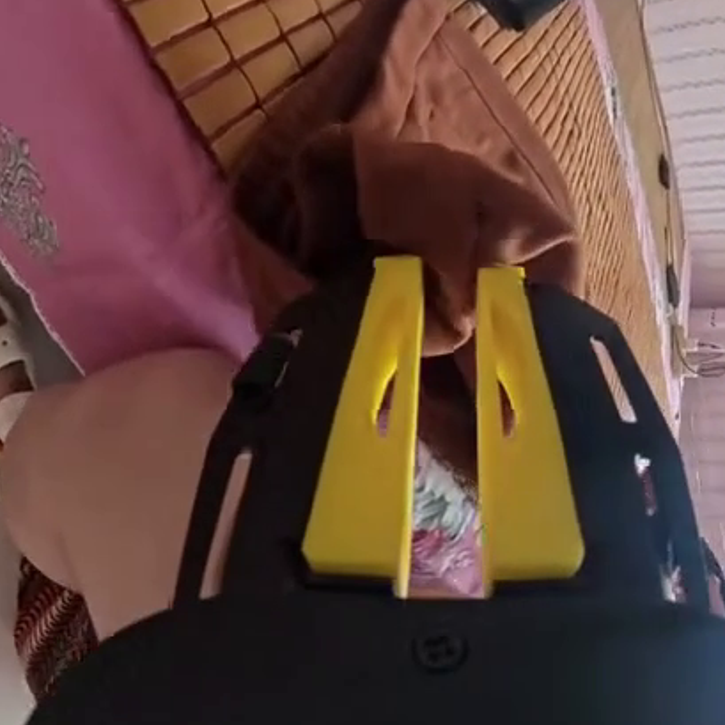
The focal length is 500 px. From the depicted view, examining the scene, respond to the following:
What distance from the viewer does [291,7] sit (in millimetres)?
262

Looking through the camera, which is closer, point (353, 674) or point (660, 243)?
point (353, 674)

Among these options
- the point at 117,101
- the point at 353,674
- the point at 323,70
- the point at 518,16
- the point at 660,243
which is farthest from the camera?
the point at 660,243

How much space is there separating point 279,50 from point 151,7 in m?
0.087

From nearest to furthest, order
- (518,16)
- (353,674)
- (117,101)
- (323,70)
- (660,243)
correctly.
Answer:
(353,674)
(117,101)
(323,70)
(518,16)
(660,243)

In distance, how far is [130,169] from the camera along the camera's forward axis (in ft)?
0.771

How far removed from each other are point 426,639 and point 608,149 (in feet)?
3.679

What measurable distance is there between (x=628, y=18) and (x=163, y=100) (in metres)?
1.756

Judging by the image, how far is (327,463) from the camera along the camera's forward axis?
0.080 meters

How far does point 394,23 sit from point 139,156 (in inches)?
7.68

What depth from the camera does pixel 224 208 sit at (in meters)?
0.258

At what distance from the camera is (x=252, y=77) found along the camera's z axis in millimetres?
251

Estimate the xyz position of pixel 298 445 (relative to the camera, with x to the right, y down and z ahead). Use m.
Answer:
(-0.011, 0.014, 0.082)

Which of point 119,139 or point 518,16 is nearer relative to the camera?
point 119,139

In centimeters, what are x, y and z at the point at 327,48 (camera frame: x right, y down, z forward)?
(-3.1, -20.4, 28.8)

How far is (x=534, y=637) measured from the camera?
0.172 ft

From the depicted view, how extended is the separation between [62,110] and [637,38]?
193.9 cm

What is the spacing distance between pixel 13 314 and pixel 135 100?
0.538 m

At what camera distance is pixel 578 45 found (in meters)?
0.739

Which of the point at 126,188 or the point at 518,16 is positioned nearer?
the point at 126,188

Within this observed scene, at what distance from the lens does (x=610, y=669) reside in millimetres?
48

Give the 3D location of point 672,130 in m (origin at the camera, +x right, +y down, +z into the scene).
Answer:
(1.479, -1.081, 1.896)

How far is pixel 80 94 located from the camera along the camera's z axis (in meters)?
0.208
